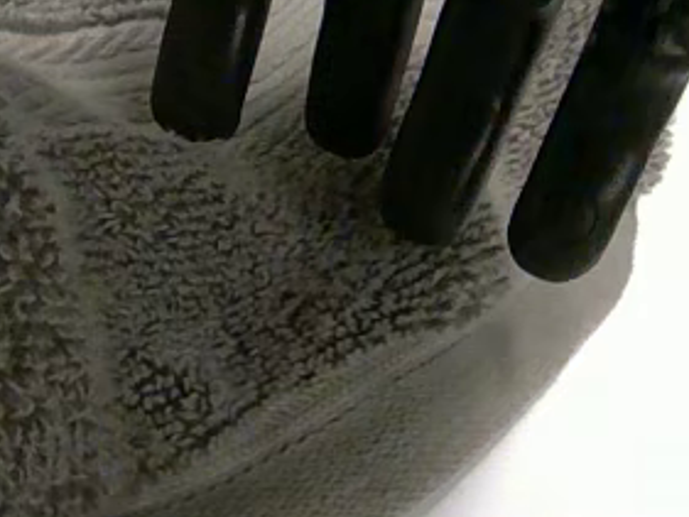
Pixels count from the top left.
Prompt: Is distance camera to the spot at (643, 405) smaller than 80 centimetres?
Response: yes

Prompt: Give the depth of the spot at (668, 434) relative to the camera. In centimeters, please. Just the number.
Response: 35.3

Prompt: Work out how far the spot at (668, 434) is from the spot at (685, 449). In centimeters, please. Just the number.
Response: 0.8

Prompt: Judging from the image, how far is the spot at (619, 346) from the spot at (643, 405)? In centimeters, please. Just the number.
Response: 2.5

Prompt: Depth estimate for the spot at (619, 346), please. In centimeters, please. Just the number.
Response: 37.0

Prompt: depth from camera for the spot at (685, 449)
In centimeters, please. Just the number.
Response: 35.3

